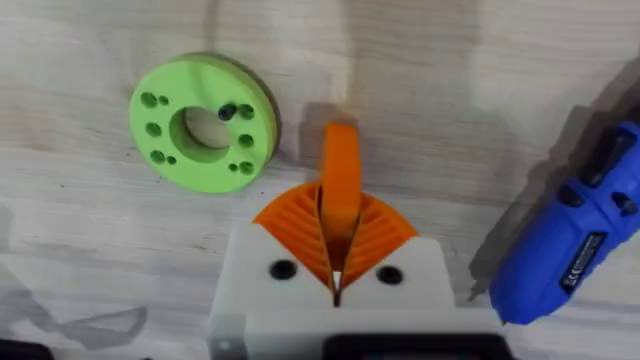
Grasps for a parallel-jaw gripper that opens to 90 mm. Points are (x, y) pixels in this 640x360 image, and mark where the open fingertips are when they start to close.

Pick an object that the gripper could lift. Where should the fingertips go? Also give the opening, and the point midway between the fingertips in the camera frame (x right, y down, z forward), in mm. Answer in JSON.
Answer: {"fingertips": [[135, 62], [206, 120]], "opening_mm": 52, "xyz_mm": [-94, -51, 226]}

